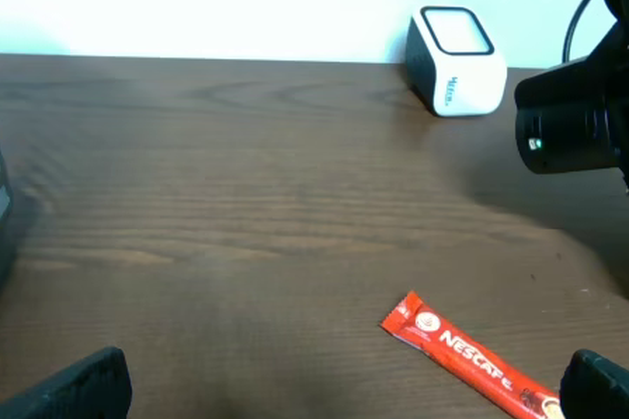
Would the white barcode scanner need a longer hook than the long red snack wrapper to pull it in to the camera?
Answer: Yes.
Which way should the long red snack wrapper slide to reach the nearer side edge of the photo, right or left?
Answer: Right.
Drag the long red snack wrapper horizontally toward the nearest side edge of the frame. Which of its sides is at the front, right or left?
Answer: Right.
